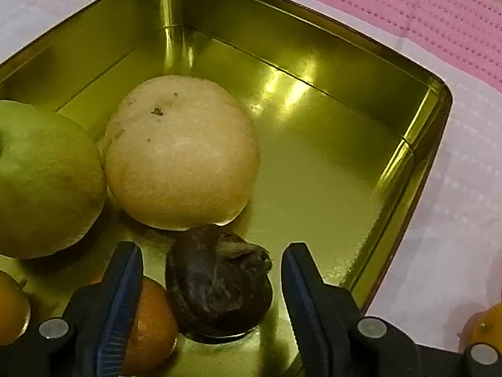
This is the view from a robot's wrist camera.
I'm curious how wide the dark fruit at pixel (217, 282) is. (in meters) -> 0.035 m
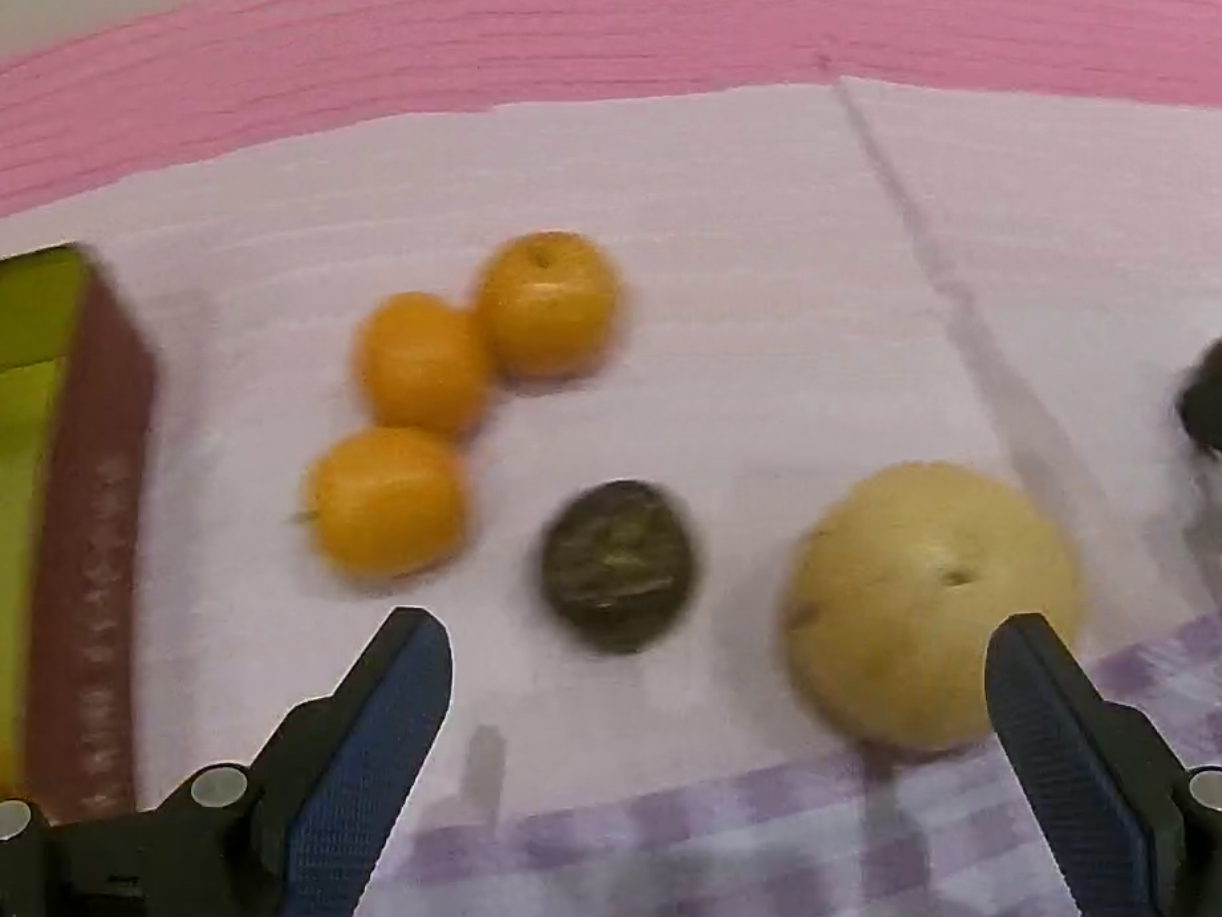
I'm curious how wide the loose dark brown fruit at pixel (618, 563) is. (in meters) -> 0.038 m
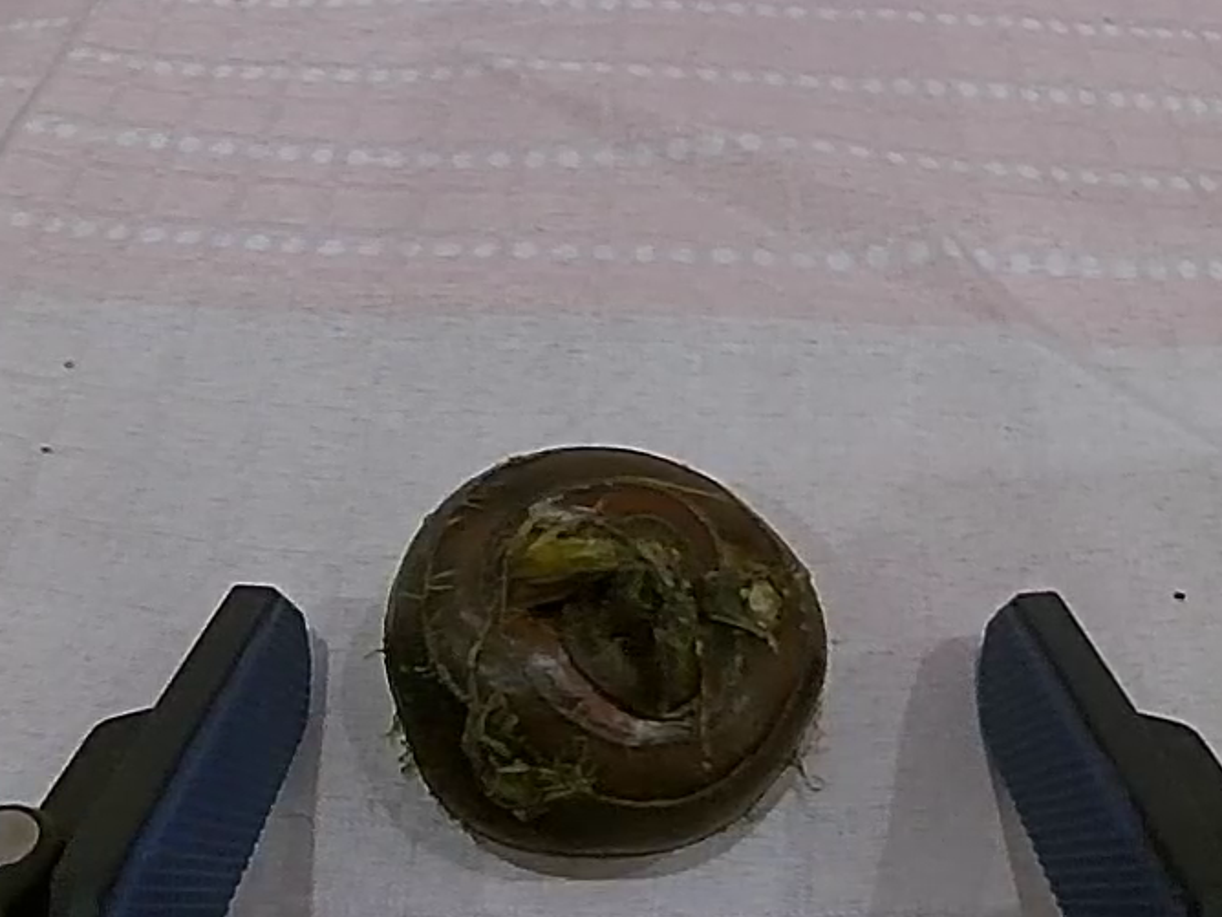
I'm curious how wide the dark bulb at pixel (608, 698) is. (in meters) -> 0.041 m
